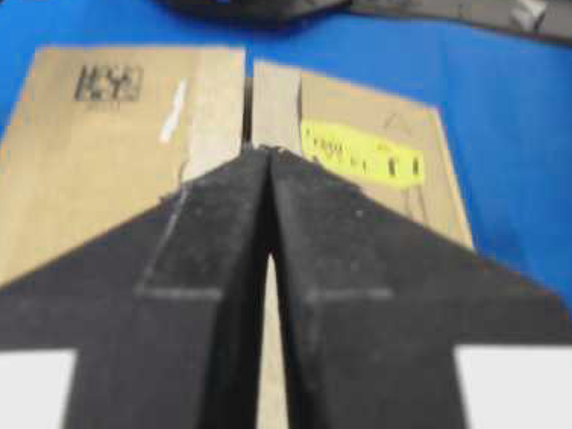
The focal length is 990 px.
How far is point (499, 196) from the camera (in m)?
0.65
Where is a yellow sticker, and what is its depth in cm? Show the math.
Pixel: (349, 152)
Opposite edges: (301, 137), (424, 176)
Span in pixels = √((424 − 301)² + (176 − 137)²) = 129 px
Real span ≈ 6.1 cm
Distance from the camera = focal length × real span / span in pixels = 990 × 6.1 / 129 = 46.8 cm
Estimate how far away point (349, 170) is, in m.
0.45
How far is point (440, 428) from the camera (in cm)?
7.9
